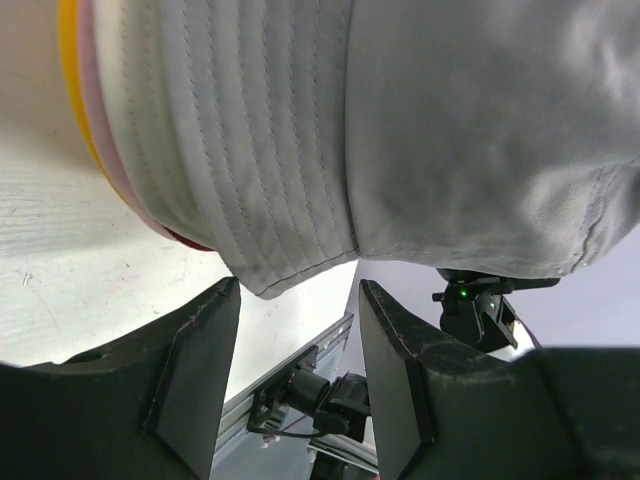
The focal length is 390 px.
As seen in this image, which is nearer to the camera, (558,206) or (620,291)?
(558,206)

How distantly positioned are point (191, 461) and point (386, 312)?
0.060 meters

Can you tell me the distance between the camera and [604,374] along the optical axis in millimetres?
33

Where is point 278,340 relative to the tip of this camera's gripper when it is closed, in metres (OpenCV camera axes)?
(-0.044, 0.123, 0.420)

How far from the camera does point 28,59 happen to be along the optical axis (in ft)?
0.611

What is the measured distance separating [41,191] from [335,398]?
475mm

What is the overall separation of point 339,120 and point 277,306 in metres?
0.435

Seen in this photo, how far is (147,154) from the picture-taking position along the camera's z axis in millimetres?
131

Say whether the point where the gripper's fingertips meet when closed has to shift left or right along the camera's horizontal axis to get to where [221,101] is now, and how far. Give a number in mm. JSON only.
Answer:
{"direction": "left", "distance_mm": 21}

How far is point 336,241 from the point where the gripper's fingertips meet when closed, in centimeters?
2.4

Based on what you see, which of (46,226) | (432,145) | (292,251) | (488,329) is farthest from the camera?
(488,329)

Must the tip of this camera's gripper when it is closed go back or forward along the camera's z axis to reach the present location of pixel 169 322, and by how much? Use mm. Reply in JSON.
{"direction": "back", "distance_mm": 50}

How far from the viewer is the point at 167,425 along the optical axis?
0.256ft

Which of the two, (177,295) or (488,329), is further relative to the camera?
(488,329)

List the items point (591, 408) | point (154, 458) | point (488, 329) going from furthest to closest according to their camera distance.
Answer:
point (488, 329) → point (154, 458) → point (591, 408)

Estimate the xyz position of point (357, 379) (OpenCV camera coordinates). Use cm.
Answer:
(7.0, 21.0, 60.6)

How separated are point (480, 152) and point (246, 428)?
55.1cm

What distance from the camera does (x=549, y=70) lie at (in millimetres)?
94

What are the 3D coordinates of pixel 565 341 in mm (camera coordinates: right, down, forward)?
(469, 181, 720)

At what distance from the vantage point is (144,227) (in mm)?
282

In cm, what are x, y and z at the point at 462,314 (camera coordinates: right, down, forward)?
(15.4, 7.2, 40.0)

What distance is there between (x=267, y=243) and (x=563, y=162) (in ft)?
0.304

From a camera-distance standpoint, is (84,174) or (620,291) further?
(620,291)

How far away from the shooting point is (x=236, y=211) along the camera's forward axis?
0.428 ft

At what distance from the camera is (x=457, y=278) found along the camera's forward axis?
0.414 metres

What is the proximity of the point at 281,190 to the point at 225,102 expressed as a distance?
0.031 meters

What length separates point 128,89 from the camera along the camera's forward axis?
11.8 cm
